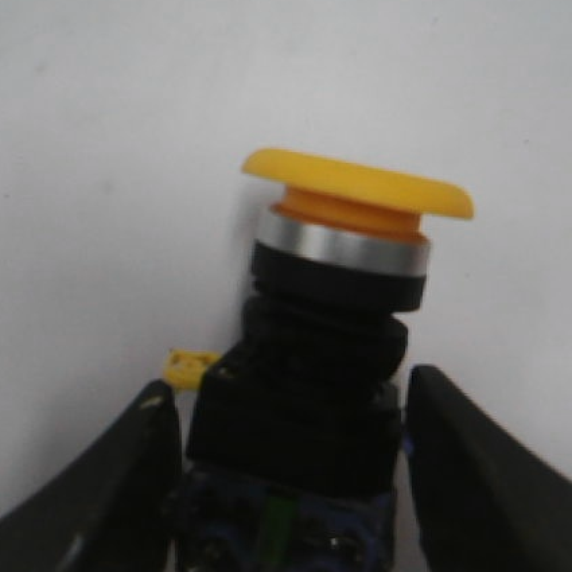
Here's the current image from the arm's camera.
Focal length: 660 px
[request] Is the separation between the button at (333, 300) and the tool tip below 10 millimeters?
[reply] No.
